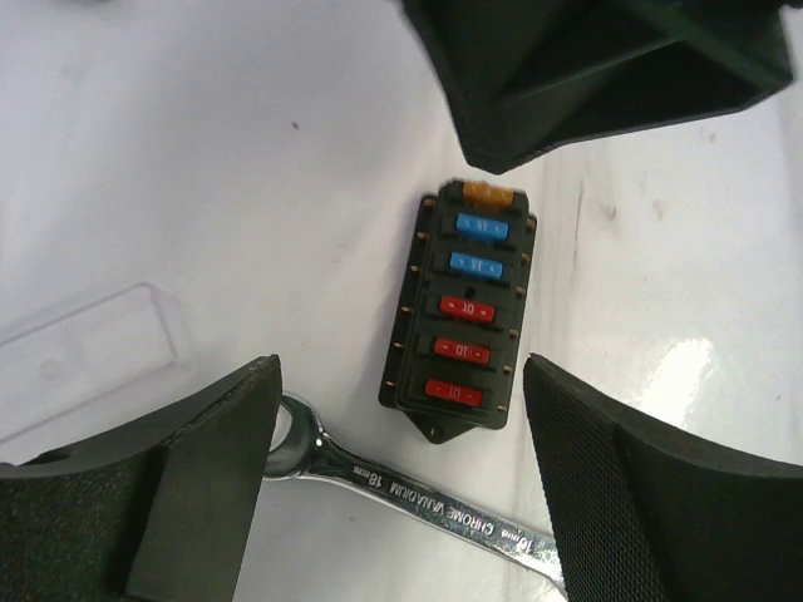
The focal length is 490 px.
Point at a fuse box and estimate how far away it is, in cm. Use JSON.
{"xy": [461, 307], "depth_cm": 18.1}
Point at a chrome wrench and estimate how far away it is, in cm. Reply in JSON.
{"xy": [427, 496], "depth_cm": 19.2}
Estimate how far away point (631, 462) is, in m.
0.085
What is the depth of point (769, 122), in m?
0.238
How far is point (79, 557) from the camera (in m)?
0.062
